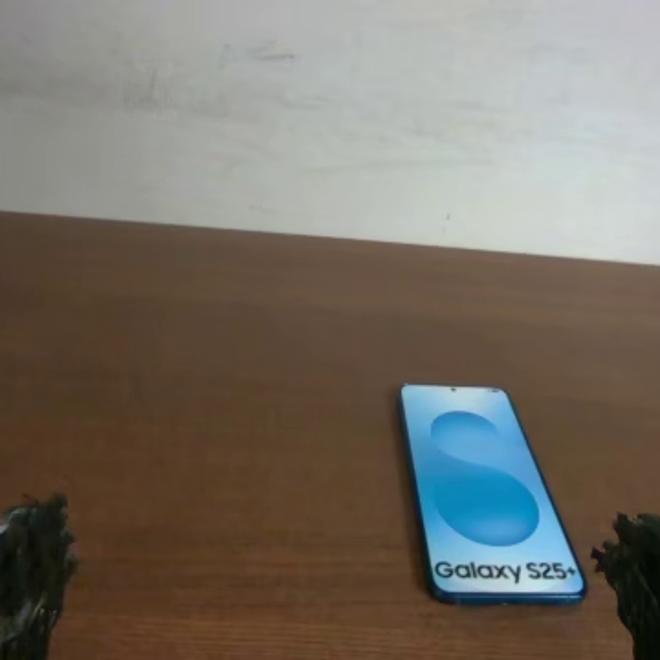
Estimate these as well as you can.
(1) Straight-line distance, gripper fingertips to the phone near (499, 550), in centimetres? Digits only.
Solution: 22.8
